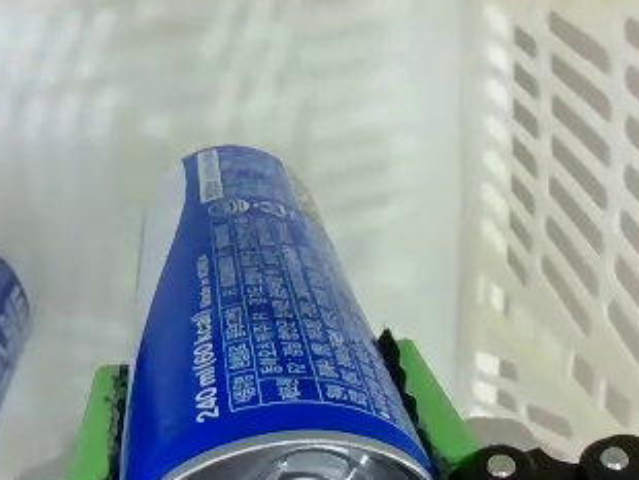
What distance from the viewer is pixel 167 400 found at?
109mm

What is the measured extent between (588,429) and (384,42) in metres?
0.138

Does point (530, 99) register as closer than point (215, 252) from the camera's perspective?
No

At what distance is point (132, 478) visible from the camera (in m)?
0.101

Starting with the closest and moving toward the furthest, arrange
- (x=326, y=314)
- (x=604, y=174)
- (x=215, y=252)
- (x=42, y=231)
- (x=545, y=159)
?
1. (x=326, y=314)
2. (x=215, y=252)
3. (x=604, y=174)
4. (x=545, y=159)
5. (x=42, y=231)

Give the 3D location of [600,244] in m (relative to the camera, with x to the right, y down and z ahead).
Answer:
(0.075, 0.002, 0.189)

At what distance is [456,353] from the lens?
283 millimetres

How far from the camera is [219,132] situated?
9.49 inches

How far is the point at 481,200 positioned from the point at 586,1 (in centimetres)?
9.3

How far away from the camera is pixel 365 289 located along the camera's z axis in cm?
27.1

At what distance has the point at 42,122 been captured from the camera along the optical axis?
0.743 ft

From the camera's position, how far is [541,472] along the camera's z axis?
0.354 feet

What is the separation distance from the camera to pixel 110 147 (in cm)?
23.4

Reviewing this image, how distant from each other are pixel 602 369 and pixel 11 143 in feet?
0.630

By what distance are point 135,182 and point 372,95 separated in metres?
0.084

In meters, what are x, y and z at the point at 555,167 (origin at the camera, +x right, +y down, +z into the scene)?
(0.069, -0.020, 0.211)

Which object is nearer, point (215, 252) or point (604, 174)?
point (215, 252)
